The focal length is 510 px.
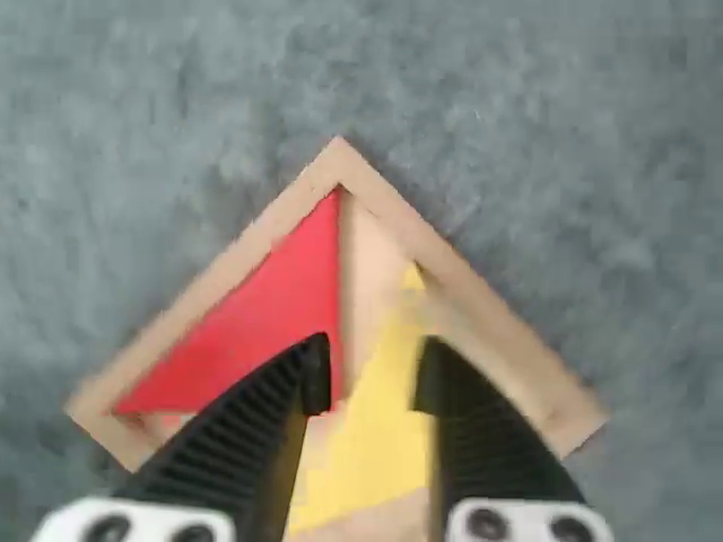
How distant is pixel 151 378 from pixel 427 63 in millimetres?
137

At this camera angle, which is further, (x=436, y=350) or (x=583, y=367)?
(x=583, y=367)

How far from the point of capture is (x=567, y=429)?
0.17 meters

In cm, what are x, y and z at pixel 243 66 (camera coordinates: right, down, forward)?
(-3.5, -6.3, 16.2)

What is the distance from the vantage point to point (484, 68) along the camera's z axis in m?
0.16

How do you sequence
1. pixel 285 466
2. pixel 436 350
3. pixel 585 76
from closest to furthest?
pixel 285 466
pixel 436 350
pixel 585 76

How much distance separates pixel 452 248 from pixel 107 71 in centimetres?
12.5

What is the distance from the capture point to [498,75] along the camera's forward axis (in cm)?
16.1

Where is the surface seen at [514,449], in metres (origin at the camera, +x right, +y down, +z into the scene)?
(0.028, 0.033, 0.092)

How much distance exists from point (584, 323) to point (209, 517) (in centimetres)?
14.1

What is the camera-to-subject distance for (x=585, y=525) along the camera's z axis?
77 mm

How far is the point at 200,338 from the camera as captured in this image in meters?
0.17

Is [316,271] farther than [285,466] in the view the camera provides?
Yes

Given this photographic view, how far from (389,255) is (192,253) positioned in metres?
0.07

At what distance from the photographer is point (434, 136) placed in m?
0.17

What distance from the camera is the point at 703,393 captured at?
0.18 meters

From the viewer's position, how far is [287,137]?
0.17m
